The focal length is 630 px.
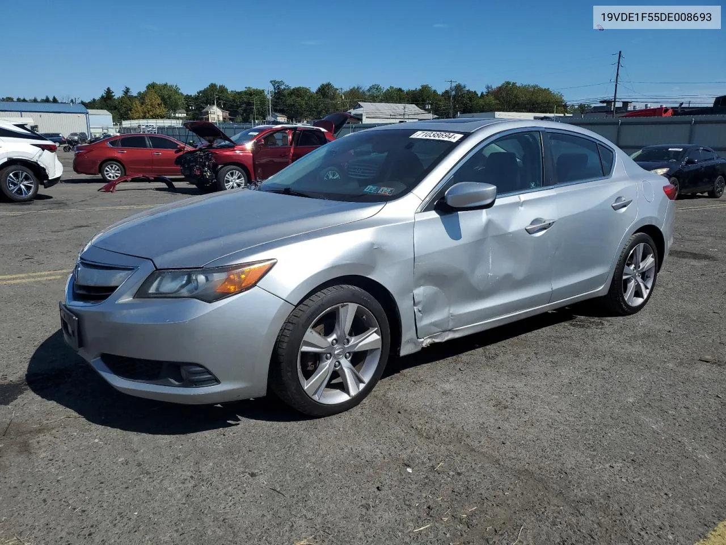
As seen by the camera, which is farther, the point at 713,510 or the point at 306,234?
the point at 306,234

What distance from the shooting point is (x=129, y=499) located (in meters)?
2.64

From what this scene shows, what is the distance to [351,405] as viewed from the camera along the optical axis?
3.43 meters

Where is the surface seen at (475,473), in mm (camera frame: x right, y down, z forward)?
(514, 915, 2854)

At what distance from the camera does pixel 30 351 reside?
4.28 metres

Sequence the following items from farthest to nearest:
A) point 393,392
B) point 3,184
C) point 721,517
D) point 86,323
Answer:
point 3,184, point 393,392, point 86,323, point 721,517

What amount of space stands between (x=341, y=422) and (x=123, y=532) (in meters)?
1.25

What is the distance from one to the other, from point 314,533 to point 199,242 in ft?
5.07

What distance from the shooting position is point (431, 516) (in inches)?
100

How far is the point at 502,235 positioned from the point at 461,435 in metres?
1.37

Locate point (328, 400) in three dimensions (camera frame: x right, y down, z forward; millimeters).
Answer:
(-184, 684, 3346)

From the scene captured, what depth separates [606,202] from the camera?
4738 mm

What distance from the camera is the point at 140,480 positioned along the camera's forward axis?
9.11 ft

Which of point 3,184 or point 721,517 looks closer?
point 721,517

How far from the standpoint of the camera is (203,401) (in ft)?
9.92

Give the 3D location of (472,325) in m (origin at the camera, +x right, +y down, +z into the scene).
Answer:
(0.69, 0.33, 3.93)

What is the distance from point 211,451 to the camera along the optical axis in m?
3.03

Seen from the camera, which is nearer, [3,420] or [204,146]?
[3,420]

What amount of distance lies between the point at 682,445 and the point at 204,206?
9.99 ft

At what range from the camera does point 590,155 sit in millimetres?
4895

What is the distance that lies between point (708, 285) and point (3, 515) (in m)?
6.35

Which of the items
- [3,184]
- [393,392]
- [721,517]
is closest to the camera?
[721,517]

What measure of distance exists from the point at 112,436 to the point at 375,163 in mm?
2281
